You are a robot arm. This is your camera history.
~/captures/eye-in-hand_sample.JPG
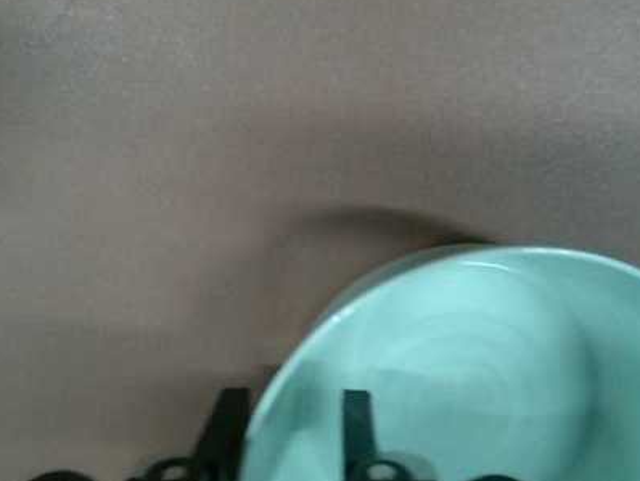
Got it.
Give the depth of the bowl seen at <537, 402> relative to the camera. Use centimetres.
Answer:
17.0 centimeters
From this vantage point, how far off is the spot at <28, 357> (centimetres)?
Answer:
17.2 centimeters
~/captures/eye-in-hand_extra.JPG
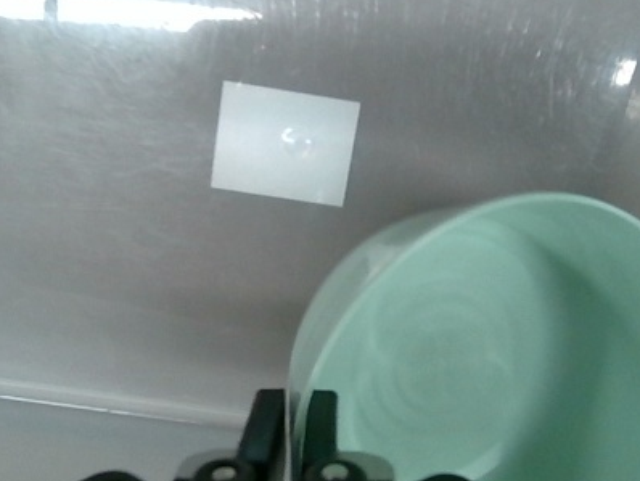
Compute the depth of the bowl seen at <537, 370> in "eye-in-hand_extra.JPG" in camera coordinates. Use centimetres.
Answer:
19.8 centimeters
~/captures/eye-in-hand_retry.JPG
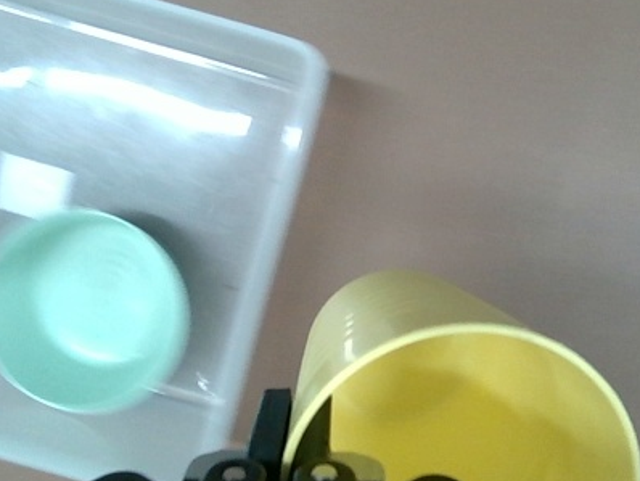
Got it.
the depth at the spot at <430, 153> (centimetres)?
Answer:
38.9 centimeters
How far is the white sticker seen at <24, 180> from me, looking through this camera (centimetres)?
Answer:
39.5 centimeters
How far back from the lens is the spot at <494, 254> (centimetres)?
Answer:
39.8 centimeters
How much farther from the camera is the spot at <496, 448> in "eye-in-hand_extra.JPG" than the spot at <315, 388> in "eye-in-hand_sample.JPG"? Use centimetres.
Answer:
3.6 centimeters
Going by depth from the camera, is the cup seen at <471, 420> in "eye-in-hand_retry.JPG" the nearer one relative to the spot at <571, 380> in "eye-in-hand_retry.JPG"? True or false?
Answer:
False
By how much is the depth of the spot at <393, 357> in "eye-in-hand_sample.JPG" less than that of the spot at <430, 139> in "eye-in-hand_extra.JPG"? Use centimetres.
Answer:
4.1 centimeters
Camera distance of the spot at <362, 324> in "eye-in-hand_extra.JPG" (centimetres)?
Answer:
18.8 centimeters
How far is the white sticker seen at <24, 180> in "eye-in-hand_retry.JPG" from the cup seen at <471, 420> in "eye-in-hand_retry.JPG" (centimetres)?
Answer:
31.8 centimeters
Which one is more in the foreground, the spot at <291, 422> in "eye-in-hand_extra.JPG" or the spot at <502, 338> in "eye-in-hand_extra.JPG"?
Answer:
The spot at <291, 422> in "eye-in-hand_extra.JPG"
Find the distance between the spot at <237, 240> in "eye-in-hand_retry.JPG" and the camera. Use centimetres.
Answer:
39.8 centimeters
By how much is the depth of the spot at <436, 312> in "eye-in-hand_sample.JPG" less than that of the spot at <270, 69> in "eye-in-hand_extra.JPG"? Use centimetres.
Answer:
3.7 centimeters
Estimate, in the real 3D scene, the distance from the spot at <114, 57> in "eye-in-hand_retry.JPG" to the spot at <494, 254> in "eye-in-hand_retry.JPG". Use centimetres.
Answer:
26.8 centimeters
